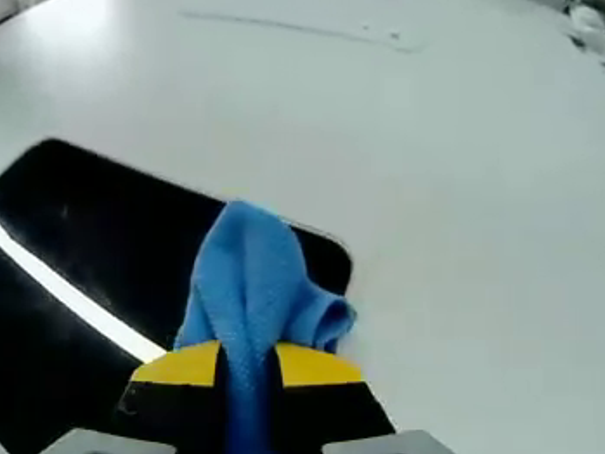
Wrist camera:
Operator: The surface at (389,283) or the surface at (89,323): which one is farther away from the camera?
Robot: the surface at (389,283)
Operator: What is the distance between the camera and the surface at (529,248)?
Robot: around 178 mm
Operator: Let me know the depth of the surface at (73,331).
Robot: around 128 mm
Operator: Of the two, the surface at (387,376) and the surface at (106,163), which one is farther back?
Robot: the surface at (106,163)
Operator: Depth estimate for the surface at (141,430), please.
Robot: around 64 mm
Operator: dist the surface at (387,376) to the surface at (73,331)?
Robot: around 128 mm
